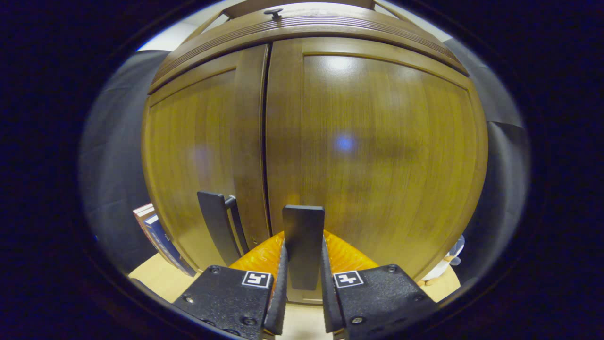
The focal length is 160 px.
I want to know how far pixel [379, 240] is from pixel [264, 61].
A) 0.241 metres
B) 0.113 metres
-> A
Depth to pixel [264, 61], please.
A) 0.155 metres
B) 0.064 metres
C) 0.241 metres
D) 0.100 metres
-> D
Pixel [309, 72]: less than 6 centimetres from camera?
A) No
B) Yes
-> A
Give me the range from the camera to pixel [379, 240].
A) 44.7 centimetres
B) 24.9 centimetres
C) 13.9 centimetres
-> C
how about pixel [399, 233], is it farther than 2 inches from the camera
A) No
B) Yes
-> B
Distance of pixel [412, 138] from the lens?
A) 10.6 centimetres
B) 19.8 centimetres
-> A
